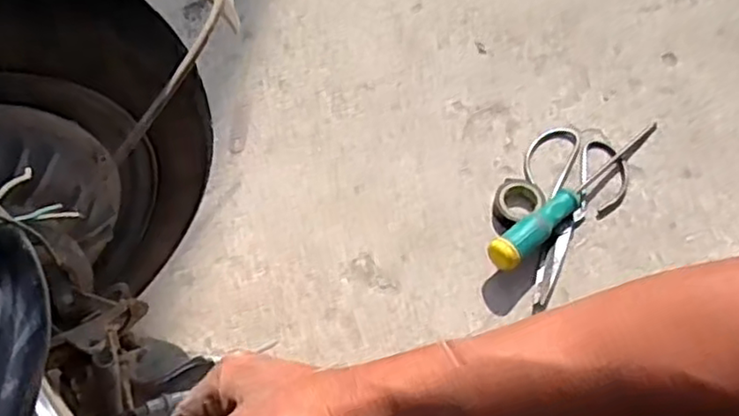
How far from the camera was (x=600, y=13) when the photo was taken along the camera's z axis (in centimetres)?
76.3

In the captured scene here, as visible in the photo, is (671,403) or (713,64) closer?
(671,403)

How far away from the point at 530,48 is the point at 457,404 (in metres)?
0.531

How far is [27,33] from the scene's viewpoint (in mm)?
309

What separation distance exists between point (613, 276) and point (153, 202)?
1.340ft

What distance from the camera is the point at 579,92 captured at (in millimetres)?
720

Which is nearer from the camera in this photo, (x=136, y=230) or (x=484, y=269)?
(x=136, y=230)

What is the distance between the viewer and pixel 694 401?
26.0cm

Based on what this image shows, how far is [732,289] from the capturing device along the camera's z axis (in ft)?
0.838

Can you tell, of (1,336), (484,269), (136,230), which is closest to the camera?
(1,336)

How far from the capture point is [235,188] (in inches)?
26.39

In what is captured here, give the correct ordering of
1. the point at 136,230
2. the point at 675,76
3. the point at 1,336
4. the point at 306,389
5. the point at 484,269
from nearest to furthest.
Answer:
the point at 1,336
the point at 306,389
the point at 136,230
the point at 484,269
the point at 675,76

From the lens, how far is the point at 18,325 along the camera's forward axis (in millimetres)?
265

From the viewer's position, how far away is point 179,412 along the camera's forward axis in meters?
0.373

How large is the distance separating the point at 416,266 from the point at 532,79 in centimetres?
24.7

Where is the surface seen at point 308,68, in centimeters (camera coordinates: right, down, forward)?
(-6.6, -15.1, 73.9)

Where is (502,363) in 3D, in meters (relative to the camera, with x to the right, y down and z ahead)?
(0.058, 0.068, 0.296)

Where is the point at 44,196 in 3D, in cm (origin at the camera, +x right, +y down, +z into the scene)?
(-17.9, -0.6, 37.6)

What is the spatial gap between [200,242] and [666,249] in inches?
17.12

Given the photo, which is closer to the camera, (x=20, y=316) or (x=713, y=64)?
(x=20, y=316)

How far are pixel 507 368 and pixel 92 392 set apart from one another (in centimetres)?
26.8

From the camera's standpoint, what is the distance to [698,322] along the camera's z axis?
25.8cm

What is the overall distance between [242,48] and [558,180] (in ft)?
1.198
